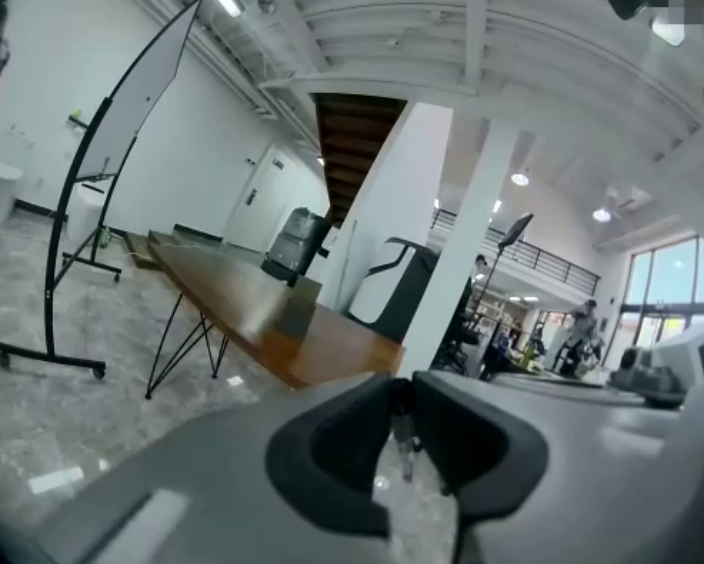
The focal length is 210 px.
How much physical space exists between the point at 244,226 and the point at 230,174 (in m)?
0.964

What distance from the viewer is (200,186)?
9.186 feet

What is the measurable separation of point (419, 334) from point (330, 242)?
1658mm

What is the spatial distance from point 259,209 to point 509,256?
6813 millimetres

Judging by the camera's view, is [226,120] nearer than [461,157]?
Yes

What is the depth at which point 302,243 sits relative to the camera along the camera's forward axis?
278.0 centimetres

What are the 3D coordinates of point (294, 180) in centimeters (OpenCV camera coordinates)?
(-124.7, -208.5, 424.5)

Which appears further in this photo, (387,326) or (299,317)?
(387,326)

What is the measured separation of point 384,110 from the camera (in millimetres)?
1911

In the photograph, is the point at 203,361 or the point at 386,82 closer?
the point at 203,361

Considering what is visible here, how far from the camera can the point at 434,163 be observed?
2792 mm

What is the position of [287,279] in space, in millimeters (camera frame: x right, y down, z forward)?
(-812, -31, 2737)

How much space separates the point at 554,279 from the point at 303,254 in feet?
23.038

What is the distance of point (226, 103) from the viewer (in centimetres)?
240.3

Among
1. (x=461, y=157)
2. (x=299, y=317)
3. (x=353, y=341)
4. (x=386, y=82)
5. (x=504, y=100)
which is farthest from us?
(x=461, y=157)

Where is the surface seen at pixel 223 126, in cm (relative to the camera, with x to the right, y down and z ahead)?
(-199.3, -220.4, 257.8)

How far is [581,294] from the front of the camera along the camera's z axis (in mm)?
4357

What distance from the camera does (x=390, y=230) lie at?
239.7 centimetres

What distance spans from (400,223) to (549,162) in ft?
15.124

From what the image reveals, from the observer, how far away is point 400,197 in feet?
7.319

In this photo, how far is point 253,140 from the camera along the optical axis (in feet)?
10.177

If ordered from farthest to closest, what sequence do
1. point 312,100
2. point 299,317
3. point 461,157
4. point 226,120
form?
1. point 461,157
2. point 226,120
3. point 312,100
4. point 299,317

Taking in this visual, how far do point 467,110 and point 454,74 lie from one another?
337 mm
